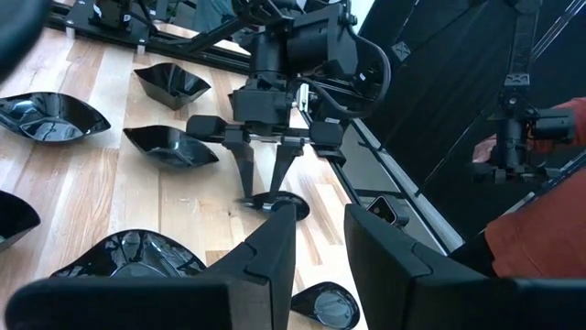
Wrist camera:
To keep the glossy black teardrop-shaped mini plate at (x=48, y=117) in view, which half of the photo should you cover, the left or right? right
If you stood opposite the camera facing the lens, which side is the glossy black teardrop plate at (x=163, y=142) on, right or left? right
